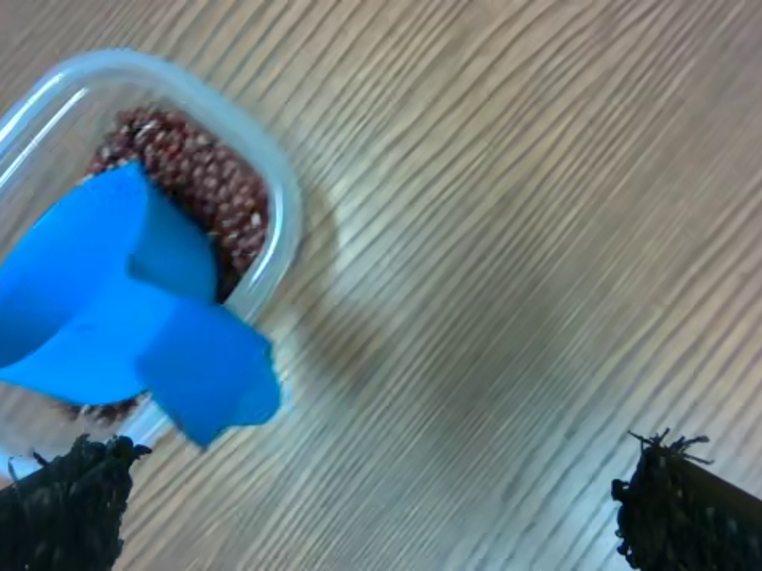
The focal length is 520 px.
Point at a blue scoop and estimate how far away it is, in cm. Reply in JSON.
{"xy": [100, 325], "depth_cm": 15.1}
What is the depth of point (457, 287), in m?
0.264
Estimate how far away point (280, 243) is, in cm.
19.3
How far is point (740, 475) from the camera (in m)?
0.263
